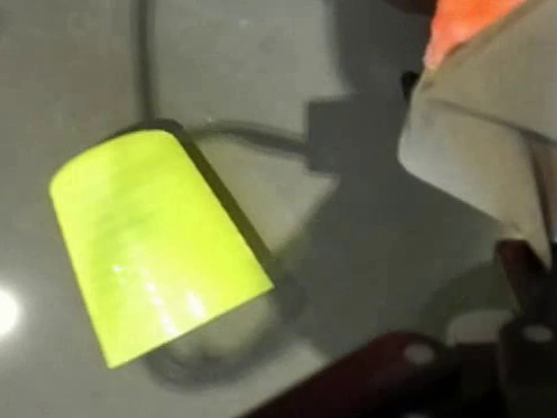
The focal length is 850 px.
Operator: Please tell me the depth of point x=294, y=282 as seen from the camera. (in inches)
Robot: 15.9 inches
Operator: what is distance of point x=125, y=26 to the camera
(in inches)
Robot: 15.9 inches
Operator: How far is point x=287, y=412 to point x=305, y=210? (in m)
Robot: 0.290 metres
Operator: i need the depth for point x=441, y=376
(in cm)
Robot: 11.5 centimetres
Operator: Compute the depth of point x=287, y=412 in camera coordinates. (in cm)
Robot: 10.7 centimetres
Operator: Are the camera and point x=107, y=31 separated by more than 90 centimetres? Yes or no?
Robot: no
